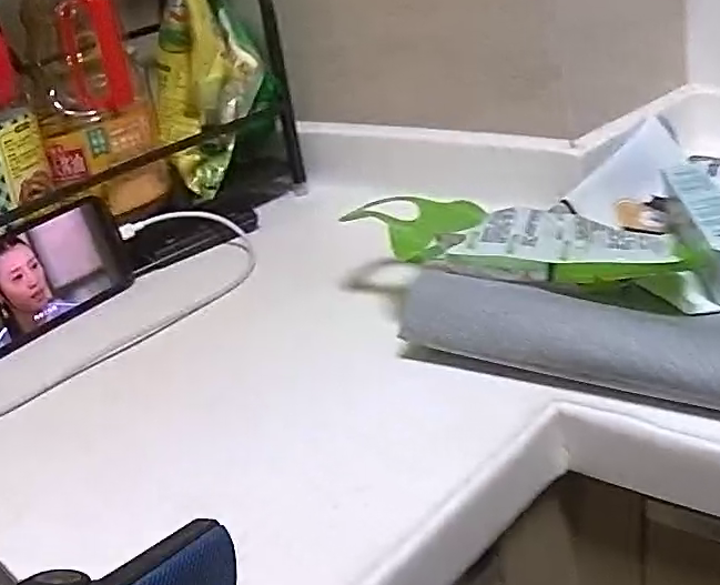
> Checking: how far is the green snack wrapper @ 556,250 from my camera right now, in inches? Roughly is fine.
17in.
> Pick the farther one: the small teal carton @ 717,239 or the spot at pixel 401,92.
The spot at pixel 401,92.
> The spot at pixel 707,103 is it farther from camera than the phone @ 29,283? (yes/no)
Yes.
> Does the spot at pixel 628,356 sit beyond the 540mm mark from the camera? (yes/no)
No.
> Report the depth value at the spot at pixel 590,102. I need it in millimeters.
615mm.
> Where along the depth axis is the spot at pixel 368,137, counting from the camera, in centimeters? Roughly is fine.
73cm.
